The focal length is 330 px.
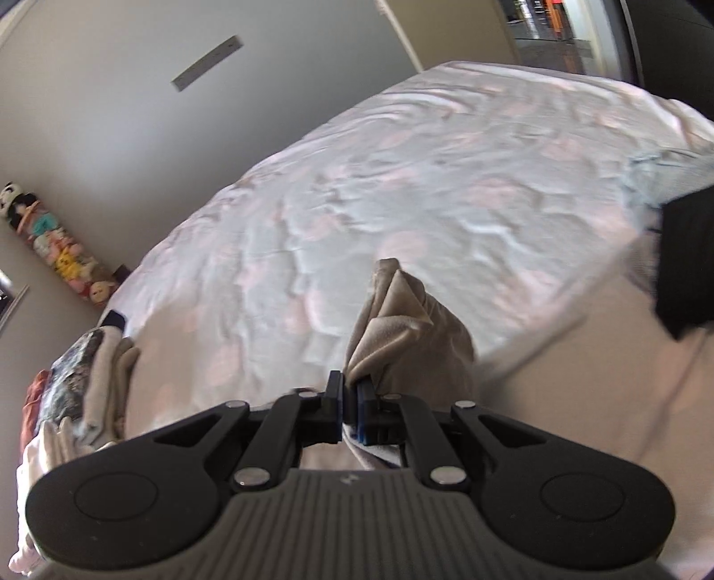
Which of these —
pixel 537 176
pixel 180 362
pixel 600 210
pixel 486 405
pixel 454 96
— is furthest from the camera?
pixel 454 96

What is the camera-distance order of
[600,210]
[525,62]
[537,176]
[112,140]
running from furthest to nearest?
[525,62], [112,140], [537,176], [600,210]

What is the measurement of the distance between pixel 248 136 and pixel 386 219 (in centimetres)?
155.6

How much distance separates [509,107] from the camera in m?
0.53

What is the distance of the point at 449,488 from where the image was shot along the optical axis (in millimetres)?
54

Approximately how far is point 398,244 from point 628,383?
12.63 inches

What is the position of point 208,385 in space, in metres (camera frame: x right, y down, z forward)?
(-0.212, 0.123, 0.451)

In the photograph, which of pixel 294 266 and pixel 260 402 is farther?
pixel 294 266

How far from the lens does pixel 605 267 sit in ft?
0.85

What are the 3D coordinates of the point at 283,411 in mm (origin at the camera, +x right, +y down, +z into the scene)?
(-19, 30, 87)

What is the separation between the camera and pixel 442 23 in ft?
4.35

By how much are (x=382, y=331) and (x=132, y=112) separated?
2056 mm

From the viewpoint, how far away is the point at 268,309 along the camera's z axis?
0.49m

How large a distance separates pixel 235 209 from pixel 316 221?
430mm

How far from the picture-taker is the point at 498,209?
0.38 meters

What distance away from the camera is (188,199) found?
1.76 m

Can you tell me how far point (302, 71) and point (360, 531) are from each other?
196.3 centimetres

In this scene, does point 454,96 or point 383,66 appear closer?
point 454,96

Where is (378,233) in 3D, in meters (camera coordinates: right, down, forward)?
(0.037, -0.097, 0.470)

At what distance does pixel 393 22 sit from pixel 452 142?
1.41 meters

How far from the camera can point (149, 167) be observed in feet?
5.20

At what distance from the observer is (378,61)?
152.0cm
